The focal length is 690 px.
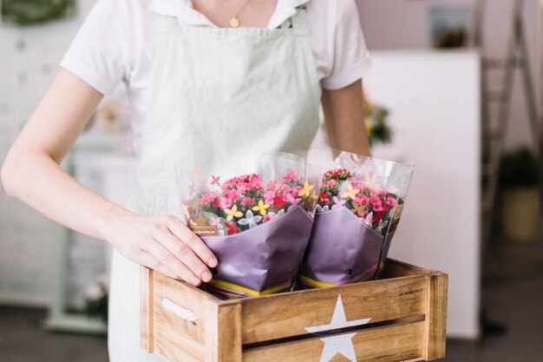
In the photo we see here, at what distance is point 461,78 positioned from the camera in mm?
4086

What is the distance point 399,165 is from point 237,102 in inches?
14.8

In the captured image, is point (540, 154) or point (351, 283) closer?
point (351, 283)

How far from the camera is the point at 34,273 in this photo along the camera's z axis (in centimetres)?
462

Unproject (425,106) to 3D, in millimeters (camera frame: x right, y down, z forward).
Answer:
(916, -444, 4117)

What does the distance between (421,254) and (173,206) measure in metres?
3.02

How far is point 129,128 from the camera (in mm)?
4305

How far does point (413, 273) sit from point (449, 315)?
323 centimetres

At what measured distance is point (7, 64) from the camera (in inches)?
176

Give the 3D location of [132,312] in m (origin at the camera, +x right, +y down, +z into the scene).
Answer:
(-0.28, 0.26, 1.38)

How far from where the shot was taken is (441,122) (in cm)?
409

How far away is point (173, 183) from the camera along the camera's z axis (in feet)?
4.36

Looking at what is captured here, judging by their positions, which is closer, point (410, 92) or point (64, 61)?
point (64, 61)

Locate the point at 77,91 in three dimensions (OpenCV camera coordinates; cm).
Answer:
(-35, -16, 125)

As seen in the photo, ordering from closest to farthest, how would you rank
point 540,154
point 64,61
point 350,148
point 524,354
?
point 64,61
point 350,148
point 524,354
point 540,154

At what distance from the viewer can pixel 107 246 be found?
4.27 metres

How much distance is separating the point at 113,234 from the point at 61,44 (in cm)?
368

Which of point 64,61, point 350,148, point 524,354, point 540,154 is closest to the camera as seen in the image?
point 64,61

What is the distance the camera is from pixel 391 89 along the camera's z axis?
4195 millimetres

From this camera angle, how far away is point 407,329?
1069mm

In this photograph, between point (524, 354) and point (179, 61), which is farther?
point (524, 354)

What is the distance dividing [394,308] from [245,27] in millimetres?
614

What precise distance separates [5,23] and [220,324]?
163 inches
